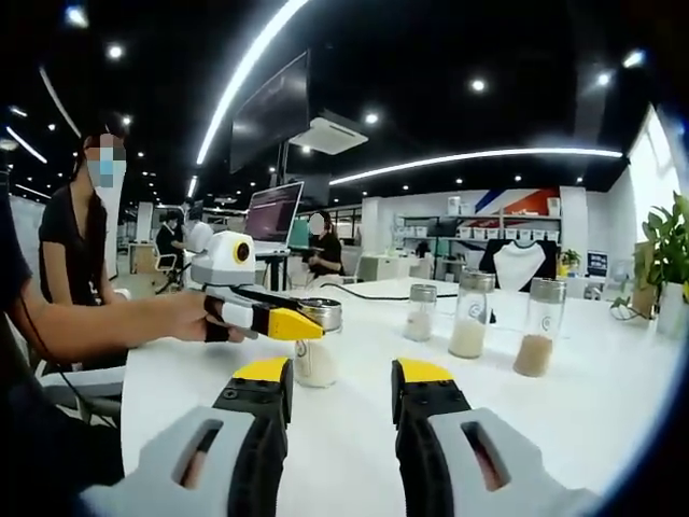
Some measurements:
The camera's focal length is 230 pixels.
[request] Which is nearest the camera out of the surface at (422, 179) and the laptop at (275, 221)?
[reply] The laptop at (275, 221) sits closer.
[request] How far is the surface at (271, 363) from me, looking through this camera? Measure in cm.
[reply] Its depth is about 9.9 cm.
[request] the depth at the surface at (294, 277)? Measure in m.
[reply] 2.270 m, roughly.
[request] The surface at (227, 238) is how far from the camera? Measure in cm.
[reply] Approximately 23.0 cm.
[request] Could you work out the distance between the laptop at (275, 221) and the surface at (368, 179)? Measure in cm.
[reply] The distance is about 518.0 cm.
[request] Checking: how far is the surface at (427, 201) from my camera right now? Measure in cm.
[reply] Somewhere near 536.3 cm.
